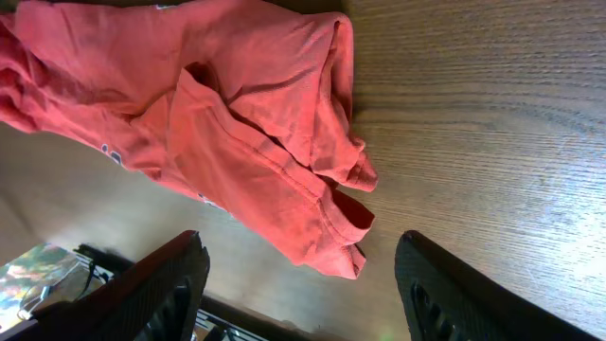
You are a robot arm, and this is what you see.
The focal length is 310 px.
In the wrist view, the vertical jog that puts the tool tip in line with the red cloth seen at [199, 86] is 0.034 m up.
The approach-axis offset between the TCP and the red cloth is 0.152 m.
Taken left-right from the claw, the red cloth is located 0.073 m left.
